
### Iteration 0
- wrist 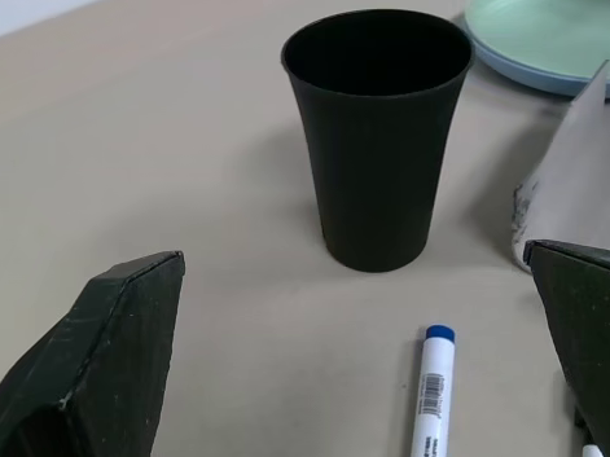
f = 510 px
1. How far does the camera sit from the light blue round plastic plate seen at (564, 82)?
about 33.3 centimetres
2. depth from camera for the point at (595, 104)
about 28.7 centimetres
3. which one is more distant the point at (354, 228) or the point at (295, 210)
the point at (295, 210)

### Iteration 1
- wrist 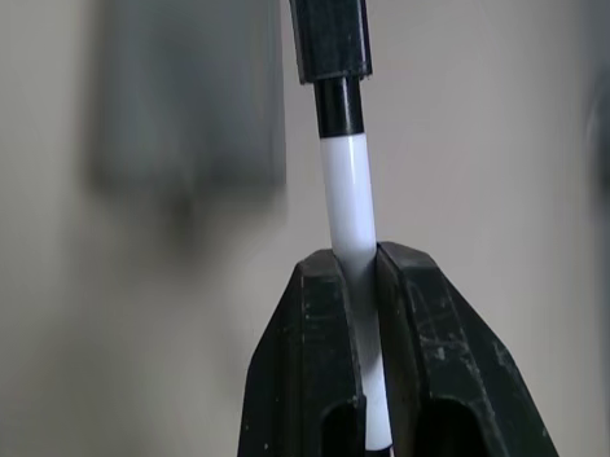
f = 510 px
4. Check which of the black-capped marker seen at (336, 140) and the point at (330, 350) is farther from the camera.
the black-capped marker seen at (336, 140)
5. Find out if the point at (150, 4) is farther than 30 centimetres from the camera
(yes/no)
no
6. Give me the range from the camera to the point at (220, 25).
about 16.9 centimetres
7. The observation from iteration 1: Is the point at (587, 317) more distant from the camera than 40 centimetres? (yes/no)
no

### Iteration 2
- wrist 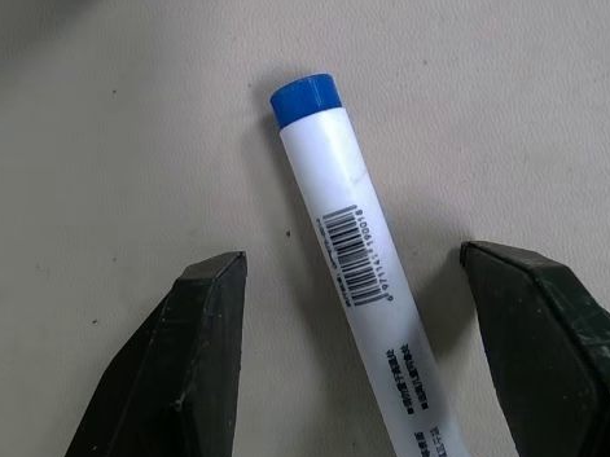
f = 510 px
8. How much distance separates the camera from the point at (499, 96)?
about 10.6 centimetres
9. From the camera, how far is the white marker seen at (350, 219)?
about 9.5 centimetres
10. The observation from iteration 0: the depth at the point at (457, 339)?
about 22.4 centimetres
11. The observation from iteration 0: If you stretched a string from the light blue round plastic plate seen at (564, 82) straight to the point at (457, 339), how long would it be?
about 21.1 centimetres
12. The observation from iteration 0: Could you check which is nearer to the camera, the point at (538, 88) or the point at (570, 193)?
the point at (570, 193)
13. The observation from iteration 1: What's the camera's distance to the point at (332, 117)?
about 9.1 centimetres
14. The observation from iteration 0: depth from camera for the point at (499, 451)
about 19.3 centimetres
